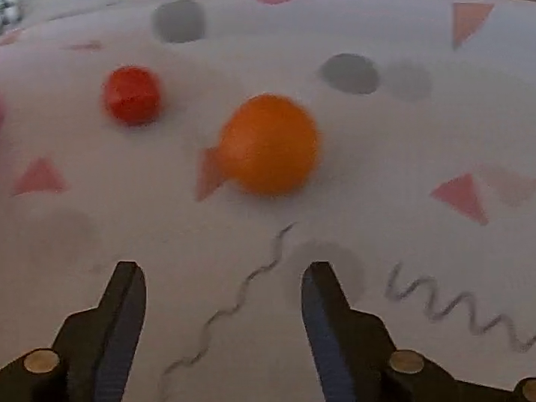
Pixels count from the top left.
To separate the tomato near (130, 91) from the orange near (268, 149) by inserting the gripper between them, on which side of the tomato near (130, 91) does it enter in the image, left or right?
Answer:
right
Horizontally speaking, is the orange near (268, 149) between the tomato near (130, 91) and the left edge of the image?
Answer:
no
